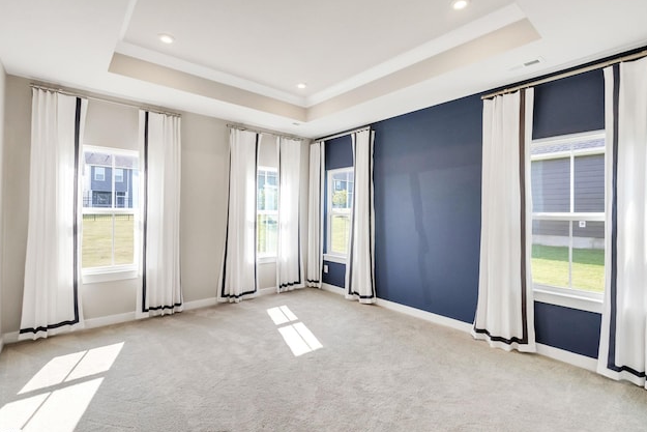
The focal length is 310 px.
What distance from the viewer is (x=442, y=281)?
3720 millimetres

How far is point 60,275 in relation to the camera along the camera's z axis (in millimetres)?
3229

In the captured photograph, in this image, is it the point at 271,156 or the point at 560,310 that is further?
the point at 271,156

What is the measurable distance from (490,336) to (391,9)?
3.13m

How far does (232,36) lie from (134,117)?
5.65 feet

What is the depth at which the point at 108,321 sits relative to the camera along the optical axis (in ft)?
11.7

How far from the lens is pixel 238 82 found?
386 cm

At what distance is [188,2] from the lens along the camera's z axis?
240 centimetres

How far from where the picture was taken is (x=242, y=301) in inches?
178

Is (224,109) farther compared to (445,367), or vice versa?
(224,109)

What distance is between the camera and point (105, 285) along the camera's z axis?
3580 mm

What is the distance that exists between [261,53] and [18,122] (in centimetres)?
252

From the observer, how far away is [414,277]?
403cm

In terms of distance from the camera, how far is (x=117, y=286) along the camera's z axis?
3.65 m

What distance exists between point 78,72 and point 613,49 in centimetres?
472

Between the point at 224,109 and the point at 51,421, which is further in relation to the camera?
the point at 224,109

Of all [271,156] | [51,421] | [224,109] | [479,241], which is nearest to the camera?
[51,421]

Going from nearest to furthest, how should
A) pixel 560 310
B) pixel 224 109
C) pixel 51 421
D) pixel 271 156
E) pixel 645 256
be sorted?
1. pixel 51 421
2. pixel 645 256
3. pixel 560 310
4. pixel 224 109
5. pixel 271 156

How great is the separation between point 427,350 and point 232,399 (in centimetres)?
184

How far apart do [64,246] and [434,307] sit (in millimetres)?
4207

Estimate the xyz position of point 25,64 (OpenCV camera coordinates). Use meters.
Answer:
(-2.73, -1.39, 2.84)

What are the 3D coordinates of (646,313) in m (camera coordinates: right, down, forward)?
(2.43, 0.73, 2.32)

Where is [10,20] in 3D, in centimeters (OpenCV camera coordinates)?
(-217, -136, 215)
